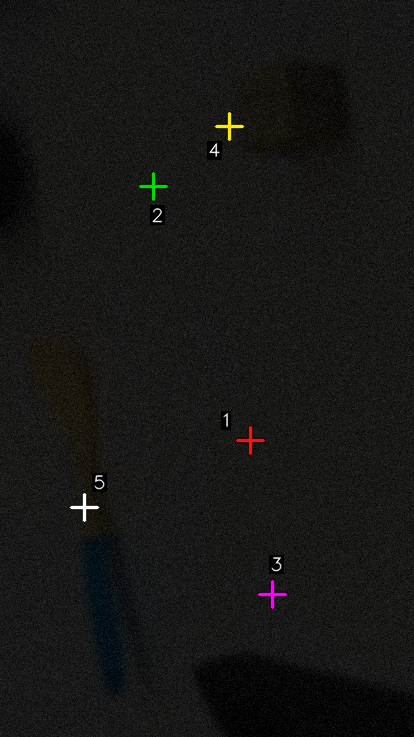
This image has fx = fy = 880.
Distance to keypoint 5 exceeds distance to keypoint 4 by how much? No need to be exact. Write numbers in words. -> Ten centimetres.
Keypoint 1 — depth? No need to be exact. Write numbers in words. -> Thirty-five centimetres.
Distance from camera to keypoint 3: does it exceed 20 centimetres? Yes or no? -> Yes.
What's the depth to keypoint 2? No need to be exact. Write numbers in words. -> Thirty-eight centimetres.
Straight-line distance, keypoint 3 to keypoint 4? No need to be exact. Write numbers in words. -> Nineteen centimetres.
